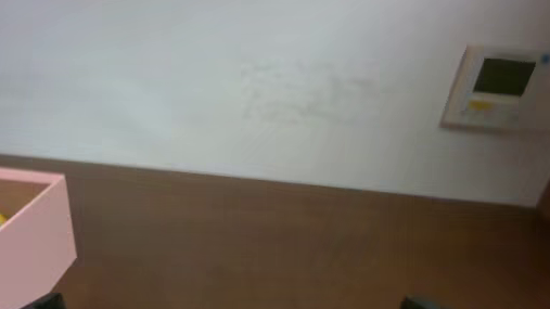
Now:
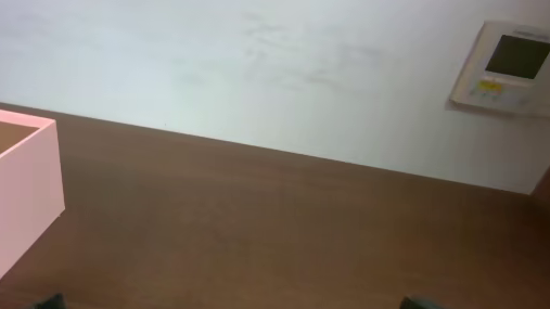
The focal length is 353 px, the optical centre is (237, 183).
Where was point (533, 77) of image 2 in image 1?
[520, 94]
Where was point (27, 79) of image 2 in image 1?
[37, 131]
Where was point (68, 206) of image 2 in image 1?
[81, 255]
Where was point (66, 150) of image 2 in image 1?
[76, 197]
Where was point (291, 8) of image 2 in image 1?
[281, 48]
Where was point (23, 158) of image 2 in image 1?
[36, 215]
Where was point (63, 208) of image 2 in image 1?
[75, 257]
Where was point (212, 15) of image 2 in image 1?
[206, 61]
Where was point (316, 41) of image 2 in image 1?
[307, 77]
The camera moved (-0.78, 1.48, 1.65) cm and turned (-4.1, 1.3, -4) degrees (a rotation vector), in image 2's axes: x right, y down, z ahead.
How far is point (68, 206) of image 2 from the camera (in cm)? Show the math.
In image 1: (81, 255)
Lens distortion: small
With the camera's turn undone = (81, 255) rotated by (4.1, -1.3, 4) degrees = (69, 218)
Disparity in y = 218 - 206 = 12 px
Pixels from centre = 218 - 183 = 35 px
Depth = (focal length × move down - pixels from centre × move ahead) / disparity = (353 × 1.48 - 35 × 1.65) / 12 = (522.44 - 57.75) / 12 = 464.69 / 12 = 38.7 cm
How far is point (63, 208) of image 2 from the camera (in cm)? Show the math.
In image 1: (75, 257)
Lens distortion: small
With the camera's turn undone = (75, 257) rotated by (4.1, -1.3, 4) degrees = (63, 220)
Disparity in y = 220 - 208 = 12 px
Pixels from centre = 220 - 183 = 37 px
Depth = (focal length × move down - pixels from centre × move ahead) / disparity = (353 × 1.48 - 37 × 1.65) / 12 = (522.44 - 61.05) / 12 = 461.39 / 12 = 38.4 cm
